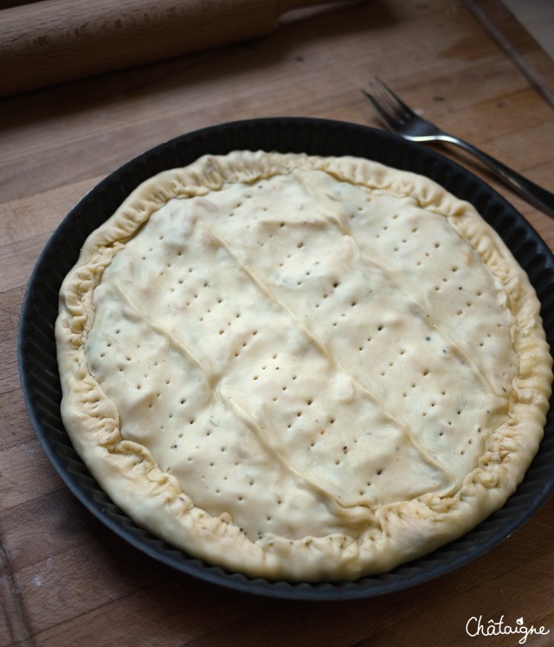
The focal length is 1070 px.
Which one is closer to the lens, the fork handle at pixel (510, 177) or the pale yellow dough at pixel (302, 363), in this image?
I'd say the pale yellow dough.
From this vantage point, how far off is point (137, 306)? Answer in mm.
I'd estimate 589 mm.
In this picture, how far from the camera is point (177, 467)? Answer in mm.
Roughly 547 mm.
